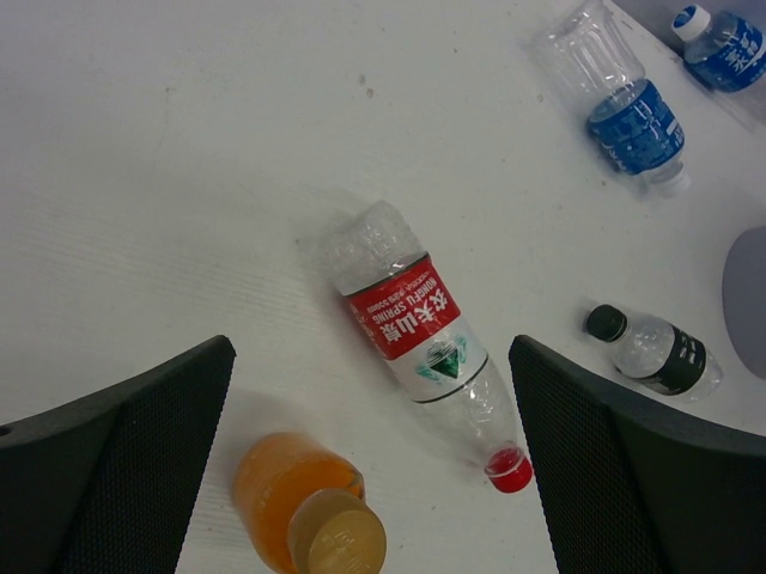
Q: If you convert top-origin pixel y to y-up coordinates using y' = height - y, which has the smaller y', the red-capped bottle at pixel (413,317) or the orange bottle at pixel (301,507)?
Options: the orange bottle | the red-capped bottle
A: the orange bottle
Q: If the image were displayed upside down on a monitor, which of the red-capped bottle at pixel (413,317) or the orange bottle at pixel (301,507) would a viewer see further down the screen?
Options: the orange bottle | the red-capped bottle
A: the red-capped bottle
